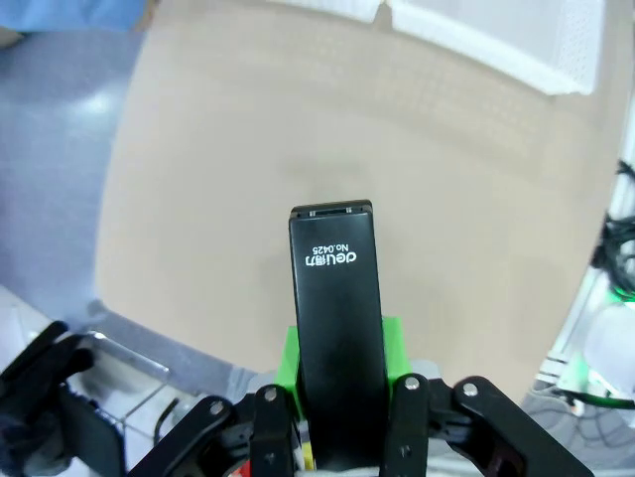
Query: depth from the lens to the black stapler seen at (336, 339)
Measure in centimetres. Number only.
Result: 11.4
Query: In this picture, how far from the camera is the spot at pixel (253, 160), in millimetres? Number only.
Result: 373
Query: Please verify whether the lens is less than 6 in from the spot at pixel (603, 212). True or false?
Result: false
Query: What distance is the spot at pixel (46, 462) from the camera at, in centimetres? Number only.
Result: 114.1
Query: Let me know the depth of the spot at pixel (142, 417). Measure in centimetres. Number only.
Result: 155.9
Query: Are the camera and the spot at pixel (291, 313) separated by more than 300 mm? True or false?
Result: true
